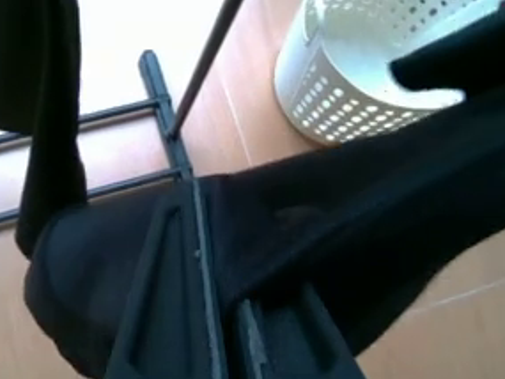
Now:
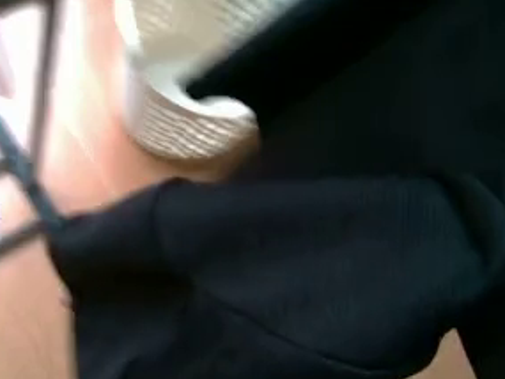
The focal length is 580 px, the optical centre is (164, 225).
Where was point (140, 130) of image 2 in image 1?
[294, 101]
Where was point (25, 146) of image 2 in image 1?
[175, 94]
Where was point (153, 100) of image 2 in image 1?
[324, 74]
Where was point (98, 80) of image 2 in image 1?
[261, 44]
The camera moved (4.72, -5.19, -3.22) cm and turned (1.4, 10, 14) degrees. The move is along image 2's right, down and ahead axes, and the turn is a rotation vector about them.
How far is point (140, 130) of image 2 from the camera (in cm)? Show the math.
In image 1: (294, 101)
Lens distortion: small
Corrected for the turn = (294, 101) rotated by (-1.4, -10, -14) degrees = (160, 103)
Shift in y = 103 - 130 = -27 px
Pixels from centre = 103 - 225 = -122 px
Depth = (focal length · move down - pixels from centre · move ahead) / shift = (580 · (-5.19) - (-122) · (-3.22)) / (-27) = (-3010.2 - 392.84) / (-27) = -3403.04 / (-27) = 126.0 cm
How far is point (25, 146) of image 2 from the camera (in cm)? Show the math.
In image 1: (175, 94)
Lens distortion: small
Corrected for the turn = (175, 94) rotated by (-1.4, -10, -14) degrees = (43, 120)
Shift in y = 120 - 146 = -26 px
Pixels from centre = 120 - 225 = -105 px
Depth = (focal length · move down - pixels from centre · move ahead) / shift = (580 · (-5.19) - (-105) · (-3.22)) / (-26) = (-3010.2 - 338.1) / (-26) = -3348.3 / (-26) = 128.8 cm
